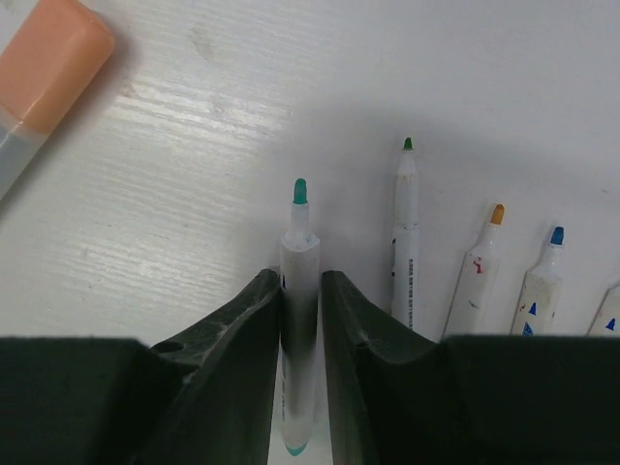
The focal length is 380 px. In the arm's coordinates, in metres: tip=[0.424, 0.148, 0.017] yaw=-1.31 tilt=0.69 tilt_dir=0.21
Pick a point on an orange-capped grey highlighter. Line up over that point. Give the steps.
Orange-capped grey highlighter: pixel (61, 46)
Going straight down, the gripper lands at: (301, 277)
Gap right in the image ≈ -0.075 m
Gap up in the image ≈ 0.080 m
Image right, in the arm's axes = (cos(yaw), sin(yaw)) = (cos(-1.31), sin(-1.31)) = (0.258, -0.966)
Image up, in the arm's axes = (-sin(yaw), cos(yaw)) = (0.966, 0.258)
Move = gap right × image right + gap up × image up = -0.075 × (0.258, -0.966) + 0.080 × (0.966, 0.258) = (0.058, 0.093) m
New position = tip + move = (0.424, 0.148) + (0.058, 0.093) = (0.482, 0.241) m
Length of the move = √(0.058² + 0.093²) = 0.110 m
Already lined up (within 0.02 m)? 0.110 ≥ 0.02, so no
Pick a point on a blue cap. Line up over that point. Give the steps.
Blue cap: pixel (558, 232)
Going straight down, the gripper lands at: (301, 277)
Gap right in the image ≈ 0.101 m
Gap up in the image ≈ 0.018 m
Image right, in the arm's axes = (cos(yaw), sin(yaw)) = (cos(-1.31), sin(-1.31)) = (0.258, -0.966)
Image up, in the arm's axes = (-sin(yaw), cos(yaw)) = (0.966, 0.258)
Move = gap right × image right + gap up × image up = 0.101 × (0.258, -0.966) + 0.018 × (0.966, 0.258) = (0.043, -0.093) m
New position = tip + move = (0.424, 0.148) + (0.043, -0.093) = (0.467, 0.055) m
Length of the move = √(0.043² + (-0.093)²) = 0.102 m
Already lined up (within 0.02 m)? 0.102 ≥ 0.02, so no
